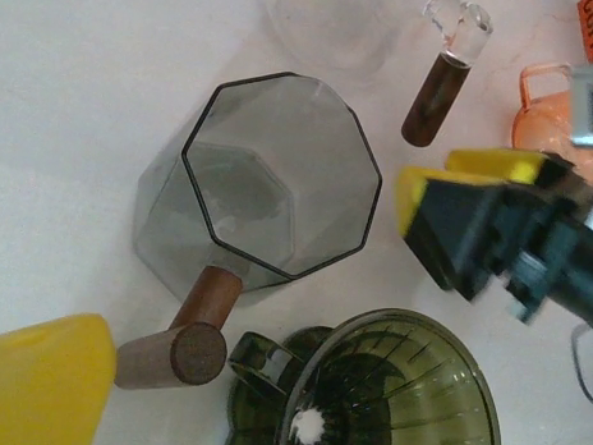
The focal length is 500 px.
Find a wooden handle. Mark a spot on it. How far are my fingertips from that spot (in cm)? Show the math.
Where the fingertips would meet: at (356, 340), depth ≈ 9.4 cm
Wooden handle: at (212, 297), depth ≈ 17.9 cm
Forward = object depth − fingertip depth = 17.9 − 9.4 = 8.5 cm
Right of the fingertips ≈ -5.0 cm
Down from the fingertips ≈ 1.7 cm
Total distance = √(forward² + right² + down²) = √(8.5² + (-5.0)² + 1.7²) = 10.0 cm
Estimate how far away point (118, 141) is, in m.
0.257
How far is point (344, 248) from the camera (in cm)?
19.9
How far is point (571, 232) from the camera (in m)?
0.220
